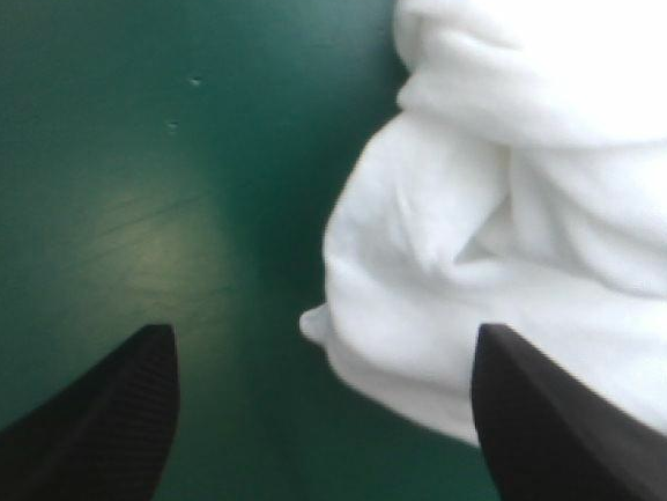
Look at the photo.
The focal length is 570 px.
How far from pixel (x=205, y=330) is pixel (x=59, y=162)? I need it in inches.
2.4 inches.
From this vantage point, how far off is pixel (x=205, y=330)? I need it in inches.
6.6 inches.
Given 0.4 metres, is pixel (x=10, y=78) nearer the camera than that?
Yes.
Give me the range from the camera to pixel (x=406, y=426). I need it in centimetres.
17.5 centimetres.
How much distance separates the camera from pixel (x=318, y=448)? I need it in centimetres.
17.6 centimetres.
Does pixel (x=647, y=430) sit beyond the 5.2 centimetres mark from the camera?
Yes.
